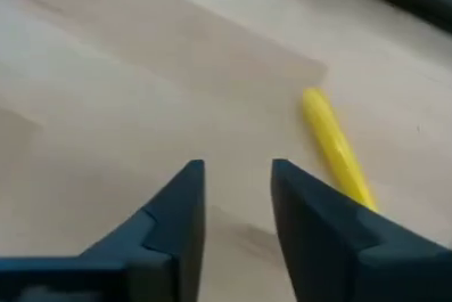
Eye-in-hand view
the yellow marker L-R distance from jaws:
0.055 meters right
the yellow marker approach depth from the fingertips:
0.069 meters
